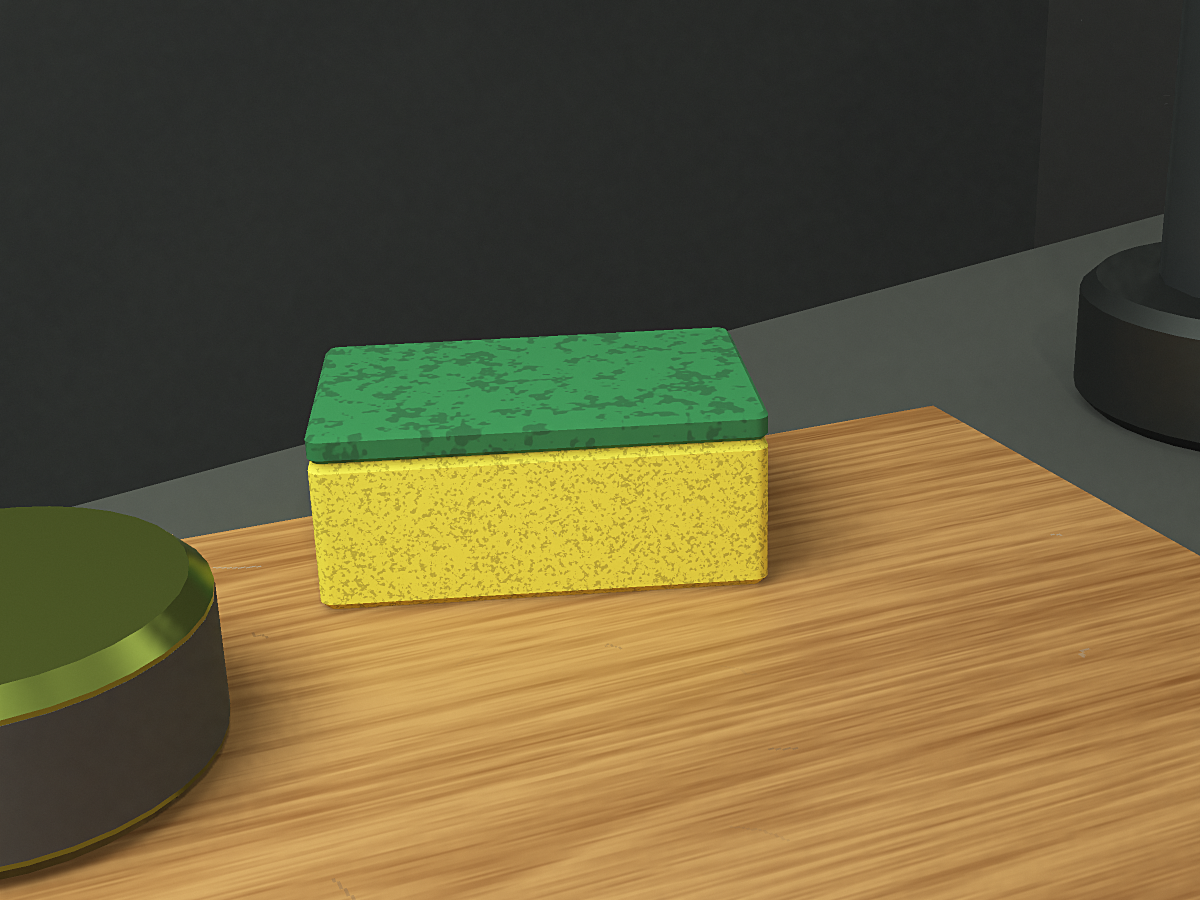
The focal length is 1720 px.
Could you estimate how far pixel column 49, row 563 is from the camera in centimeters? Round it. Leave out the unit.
31
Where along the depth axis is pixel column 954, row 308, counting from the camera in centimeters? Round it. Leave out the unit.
57
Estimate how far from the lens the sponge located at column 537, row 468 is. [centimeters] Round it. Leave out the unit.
36
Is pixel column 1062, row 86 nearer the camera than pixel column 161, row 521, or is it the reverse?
pixel column 161, row 521
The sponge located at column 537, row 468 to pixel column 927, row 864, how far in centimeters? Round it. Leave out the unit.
12
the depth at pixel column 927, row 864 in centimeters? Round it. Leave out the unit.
28
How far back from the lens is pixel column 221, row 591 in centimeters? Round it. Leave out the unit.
38
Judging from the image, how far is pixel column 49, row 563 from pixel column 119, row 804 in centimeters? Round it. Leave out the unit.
5
